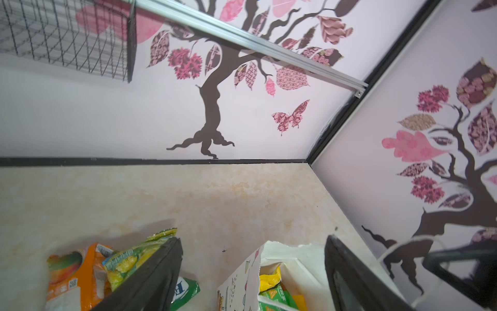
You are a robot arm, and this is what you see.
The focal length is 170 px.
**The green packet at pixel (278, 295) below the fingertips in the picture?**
yes

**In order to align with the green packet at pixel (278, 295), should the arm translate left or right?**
right

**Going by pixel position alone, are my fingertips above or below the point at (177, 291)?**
above

